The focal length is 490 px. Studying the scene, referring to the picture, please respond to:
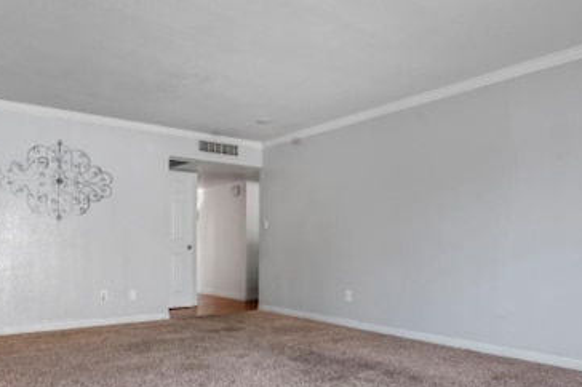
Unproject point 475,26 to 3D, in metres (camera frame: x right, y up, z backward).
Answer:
(1.26, 1.12, -3.52)

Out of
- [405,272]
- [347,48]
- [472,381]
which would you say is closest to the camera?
[472,381]

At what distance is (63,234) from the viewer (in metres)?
5.36

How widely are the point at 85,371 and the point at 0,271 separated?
7.18ft

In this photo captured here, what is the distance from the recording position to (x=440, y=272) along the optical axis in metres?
4.69

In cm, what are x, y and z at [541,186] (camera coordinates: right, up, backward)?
(203, 4, -404)

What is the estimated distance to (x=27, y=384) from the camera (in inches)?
121

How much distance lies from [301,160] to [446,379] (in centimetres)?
373

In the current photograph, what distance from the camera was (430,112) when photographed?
4.99 metres

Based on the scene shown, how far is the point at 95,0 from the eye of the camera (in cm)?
313

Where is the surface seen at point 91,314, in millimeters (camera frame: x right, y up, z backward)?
(-2283, -1394, -5465)

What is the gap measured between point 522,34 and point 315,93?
193 centimetres

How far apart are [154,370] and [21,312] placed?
2.38 m

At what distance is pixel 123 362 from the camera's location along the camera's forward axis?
3.72 metres

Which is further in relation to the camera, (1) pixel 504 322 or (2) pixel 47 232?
(2) pixel 47 232

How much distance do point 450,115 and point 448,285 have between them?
1.61m

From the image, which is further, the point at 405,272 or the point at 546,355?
the point at 405,272

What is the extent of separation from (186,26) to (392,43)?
1.50 m

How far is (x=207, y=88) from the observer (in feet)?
15.7

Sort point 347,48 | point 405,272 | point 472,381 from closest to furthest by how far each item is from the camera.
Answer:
point 472,381 → point 347,48 → point 405,272

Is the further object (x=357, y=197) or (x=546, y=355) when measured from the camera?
(x=357, y=197)

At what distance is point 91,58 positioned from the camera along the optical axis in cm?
403

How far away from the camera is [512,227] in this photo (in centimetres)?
419
